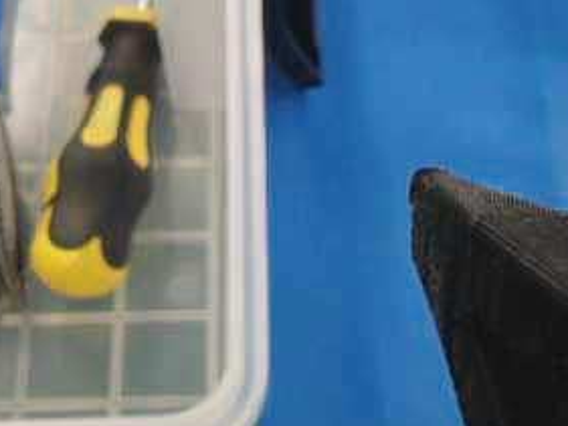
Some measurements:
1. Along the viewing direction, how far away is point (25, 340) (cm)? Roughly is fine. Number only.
34
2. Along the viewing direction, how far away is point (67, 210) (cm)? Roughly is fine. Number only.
32
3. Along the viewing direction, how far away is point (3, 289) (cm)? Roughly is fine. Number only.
34
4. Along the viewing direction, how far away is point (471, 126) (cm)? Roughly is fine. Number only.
37
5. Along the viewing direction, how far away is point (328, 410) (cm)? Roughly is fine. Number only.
33
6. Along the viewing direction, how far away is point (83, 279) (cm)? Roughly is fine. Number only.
32
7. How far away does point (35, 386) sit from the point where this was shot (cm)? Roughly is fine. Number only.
33
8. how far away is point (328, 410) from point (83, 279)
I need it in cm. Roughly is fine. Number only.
7
